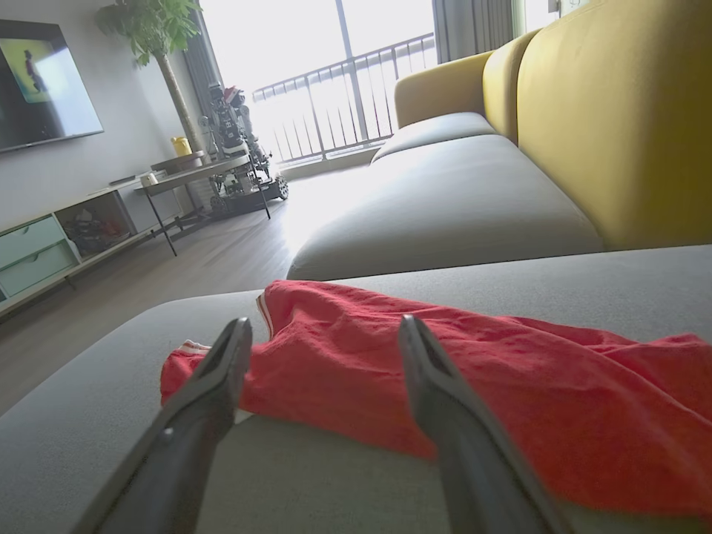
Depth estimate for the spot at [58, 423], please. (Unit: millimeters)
352
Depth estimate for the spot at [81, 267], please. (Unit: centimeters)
189.1
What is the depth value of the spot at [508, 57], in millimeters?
1445
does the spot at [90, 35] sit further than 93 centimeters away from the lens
Yes
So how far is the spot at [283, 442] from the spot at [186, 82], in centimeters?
359.5
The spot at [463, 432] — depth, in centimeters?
7.4
